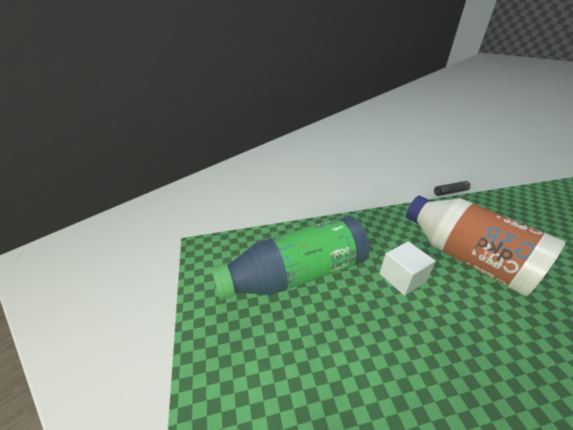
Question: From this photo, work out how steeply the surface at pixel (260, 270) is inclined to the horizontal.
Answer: ~47°

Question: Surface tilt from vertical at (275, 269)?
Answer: ~41°

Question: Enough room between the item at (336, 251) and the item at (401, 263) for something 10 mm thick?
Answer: yes

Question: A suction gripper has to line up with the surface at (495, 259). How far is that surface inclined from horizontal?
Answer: ~77°

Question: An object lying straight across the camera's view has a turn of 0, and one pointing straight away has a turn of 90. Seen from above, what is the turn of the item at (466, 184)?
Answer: ~17°

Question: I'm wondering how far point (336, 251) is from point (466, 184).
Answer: ~262 mm

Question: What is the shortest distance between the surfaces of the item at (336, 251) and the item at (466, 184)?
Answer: ~175 mm

